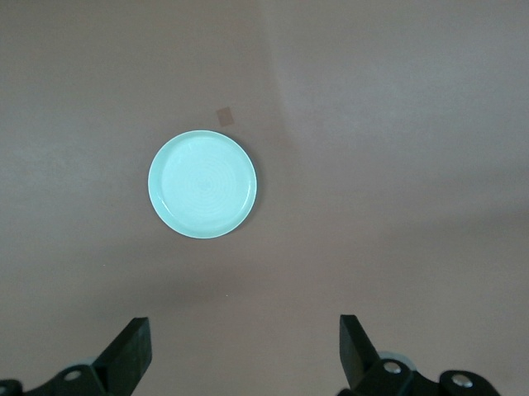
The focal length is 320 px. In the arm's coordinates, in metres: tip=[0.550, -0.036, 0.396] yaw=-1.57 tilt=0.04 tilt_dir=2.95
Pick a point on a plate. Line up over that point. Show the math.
Plate: at (202, 181)
Going straight down, the gripper lands at: (263, 208)
Gap right in the picture ≈ -0.103 m
Gap up in the picture ≈ 0.051 m
Picture right, in the arm's axes = (cos(yaw), sin(yaw)) = (cos(-1.57), sin(-1.57)) = (0.001, -1.000)
Picture up, in the arm's axes = (-sin(yaw), cos(yaw)) = (1.000, 0.001)
Move = gap right × picture right + gap up × picture up = -0.103 × (0.001, -1.000) + 0.051 × (1.000, 0.001) = (0.051, 0.103) m
Goal = tip + move = (0.550, -0.036) + (0.051, 0.103) = (0.601, 0.067) m
Length of the move = √(0.051² + 0.103²) = 0.115 m
Lined up before the move (within 0.02 m)? 0.115 ≥ 0.02, so no
